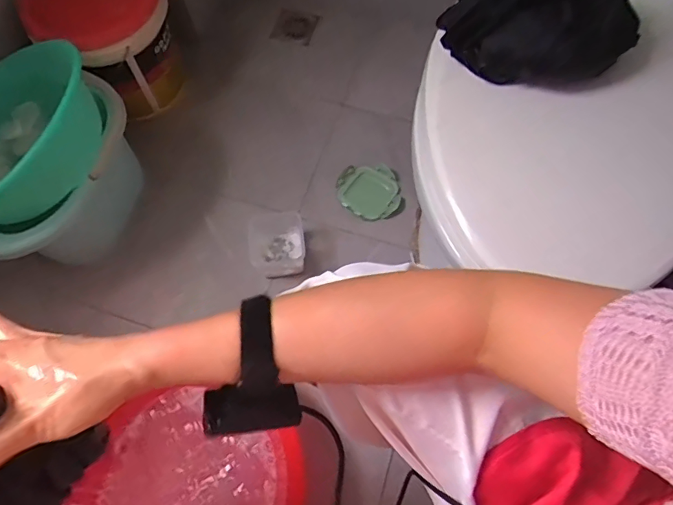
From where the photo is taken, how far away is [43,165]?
74.6cm

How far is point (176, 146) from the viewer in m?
1.00

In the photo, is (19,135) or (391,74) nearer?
(19,135)

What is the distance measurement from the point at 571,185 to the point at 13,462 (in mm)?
844

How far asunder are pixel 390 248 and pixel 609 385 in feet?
2.38

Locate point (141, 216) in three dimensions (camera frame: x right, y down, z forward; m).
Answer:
(-0.406, -0.076, 0.989)

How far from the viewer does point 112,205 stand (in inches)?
37.54

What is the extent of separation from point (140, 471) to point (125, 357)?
1.944ft

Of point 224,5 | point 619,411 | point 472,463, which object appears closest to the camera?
point 619,411

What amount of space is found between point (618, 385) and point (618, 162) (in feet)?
1.89

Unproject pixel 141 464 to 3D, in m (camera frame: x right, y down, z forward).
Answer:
(-0.323, 0.349, 0.797)

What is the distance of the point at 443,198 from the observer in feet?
1.77

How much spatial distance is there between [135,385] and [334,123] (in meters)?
0.83

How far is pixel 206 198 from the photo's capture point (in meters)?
1.03

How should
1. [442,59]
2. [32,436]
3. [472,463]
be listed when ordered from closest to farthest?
[32,436], [472,463], [442,59]

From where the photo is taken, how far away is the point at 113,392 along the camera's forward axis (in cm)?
31.0

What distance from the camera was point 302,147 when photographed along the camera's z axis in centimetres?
103.2

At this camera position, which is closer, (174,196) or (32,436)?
(32,436)

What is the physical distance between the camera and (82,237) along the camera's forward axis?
92.9cm

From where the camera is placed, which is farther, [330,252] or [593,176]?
[330,252]

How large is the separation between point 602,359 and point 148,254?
923 mm

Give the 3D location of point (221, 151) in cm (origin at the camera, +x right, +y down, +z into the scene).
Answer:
(-24.7, -21.7, 102.1)

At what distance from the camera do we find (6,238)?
77.4cm
